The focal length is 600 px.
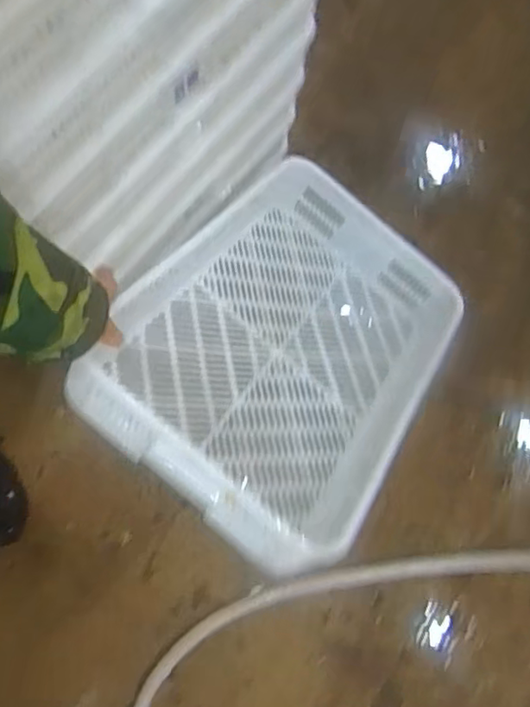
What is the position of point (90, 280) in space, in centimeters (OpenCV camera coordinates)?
(-16.4, -6.9, 55.7)

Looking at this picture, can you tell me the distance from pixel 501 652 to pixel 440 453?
1.189 feet

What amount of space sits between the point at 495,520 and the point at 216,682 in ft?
1.889

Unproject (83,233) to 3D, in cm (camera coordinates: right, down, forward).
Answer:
(-20.8, -13.7, 67.8)

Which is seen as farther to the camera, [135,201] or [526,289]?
[526,289]

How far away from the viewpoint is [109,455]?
1039 mm

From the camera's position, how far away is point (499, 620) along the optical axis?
1093 millimetres

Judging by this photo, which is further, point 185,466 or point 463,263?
point 463,263

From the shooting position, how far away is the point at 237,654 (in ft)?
3.275

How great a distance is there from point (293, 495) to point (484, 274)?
88.1 centimetres

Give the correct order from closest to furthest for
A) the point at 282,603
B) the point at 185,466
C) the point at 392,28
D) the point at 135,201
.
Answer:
the point at 185,466
the point at 135,201
the point at 282,603
the point at 392,28

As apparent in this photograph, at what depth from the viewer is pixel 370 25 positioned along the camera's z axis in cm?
124.4

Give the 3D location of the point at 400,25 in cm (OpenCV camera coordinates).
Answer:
(27.6, -67.2, 125.4)

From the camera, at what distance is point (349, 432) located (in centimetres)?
87.1

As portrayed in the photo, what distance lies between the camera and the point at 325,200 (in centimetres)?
101.2

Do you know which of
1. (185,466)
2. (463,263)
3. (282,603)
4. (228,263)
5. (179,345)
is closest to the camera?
(185,466)

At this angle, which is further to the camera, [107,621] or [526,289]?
[526,289]

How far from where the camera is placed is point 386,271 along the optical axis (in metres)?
1.038

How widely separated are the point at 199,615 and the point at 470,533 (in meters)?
0.510

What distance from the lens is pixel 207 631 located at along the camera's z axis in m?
1.006

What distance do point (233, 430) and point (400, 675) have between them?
58.6 centimetres

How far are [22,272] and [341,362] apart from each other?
574mm

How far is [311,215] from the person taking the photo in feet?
3.364
